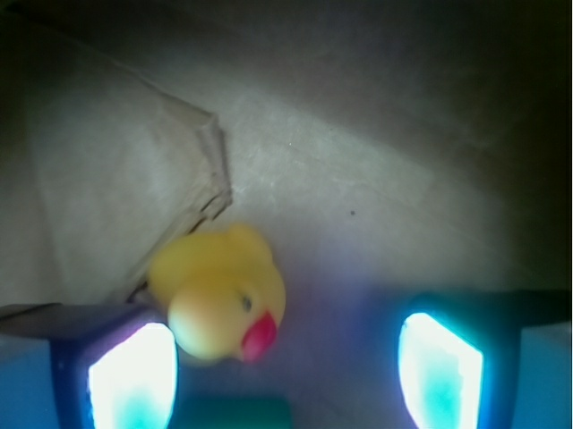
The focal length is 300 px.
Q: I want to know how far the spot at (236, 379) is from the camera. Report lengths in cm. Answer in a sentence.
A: That's 8.6 cm.
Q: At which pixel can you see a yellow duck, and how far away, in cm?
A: (219, 290), 7.4 cm
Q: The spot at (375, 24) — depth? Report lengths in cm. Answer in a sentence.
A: Its depth is about 8.6 cm.
